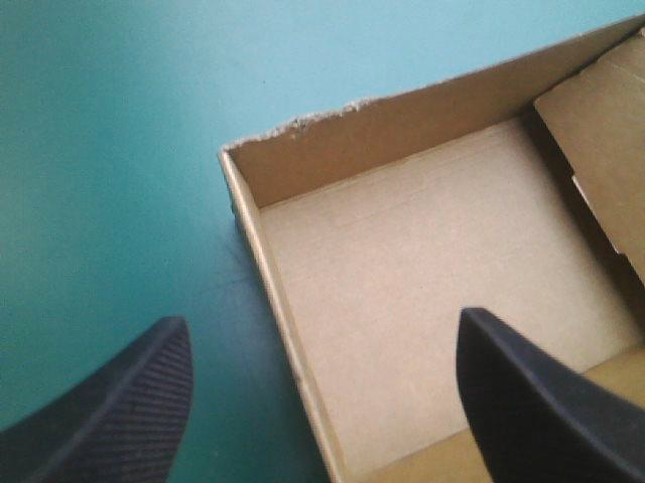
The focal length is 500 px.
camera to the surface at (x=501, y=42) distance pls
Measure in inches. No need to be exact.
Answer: Its depth is about 16 inches.
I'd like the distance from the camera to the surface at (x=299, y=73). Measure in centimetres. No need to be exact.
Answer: Looks like 38 centimetres.
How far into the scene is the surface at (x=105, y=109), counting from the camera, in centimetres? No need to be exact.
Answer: It's 36 centimetres away.
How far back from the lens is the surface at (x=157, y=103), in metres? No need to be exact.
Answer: Approximately 0.36 metres.
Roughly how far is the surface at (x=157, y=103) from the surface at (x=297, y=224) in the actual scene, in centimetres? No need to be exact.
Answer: Approximately 14 centimetres.
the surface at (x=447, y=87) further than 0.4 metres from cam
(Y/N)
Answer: N
